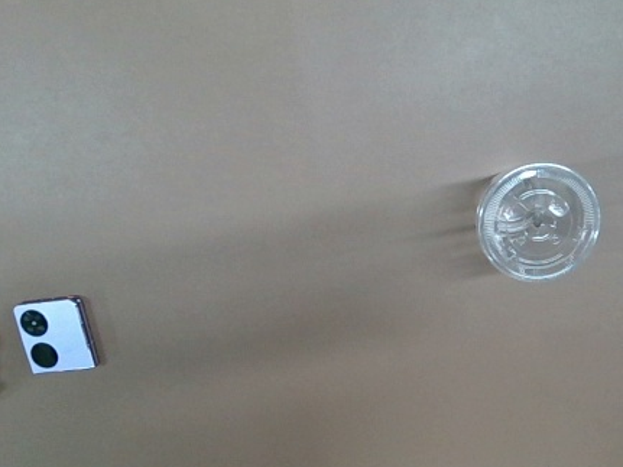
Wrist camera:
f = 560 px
Width-wise, the phone comes in at 0.081 m.
The z-distance from the camera to the phone is 0.628 m.
